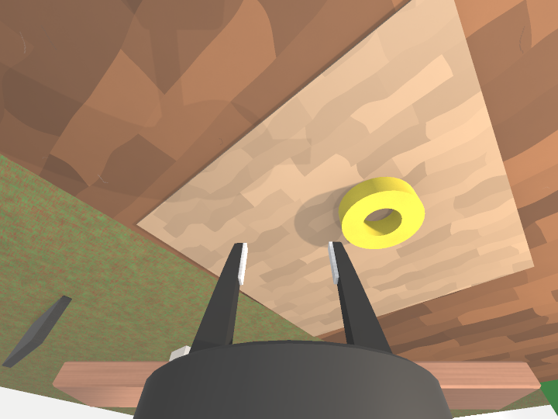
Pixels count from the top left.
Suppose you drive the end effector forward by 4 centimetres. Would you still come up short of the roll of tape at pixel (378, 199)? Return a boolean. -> true
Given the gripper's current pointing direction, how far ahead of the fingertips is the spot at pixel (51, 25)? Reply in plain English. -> The spot at pixel (51, 25) is 11.0 centimetres ahead.
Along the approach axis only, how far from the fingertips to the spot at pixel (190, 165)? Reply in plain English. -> Looks like 10.9 centimetres.
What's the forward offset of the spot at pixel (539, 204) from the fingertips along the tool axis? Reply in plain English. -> That'd be 10.7 centimetres.
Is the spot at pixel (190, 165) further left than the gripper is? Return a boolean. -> true
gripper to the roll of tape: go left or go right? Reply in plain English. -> Right, as far as I can tell.
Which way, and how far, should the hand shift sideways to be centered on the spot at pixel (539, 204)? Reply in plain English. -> 22.7 centimetres right or so.
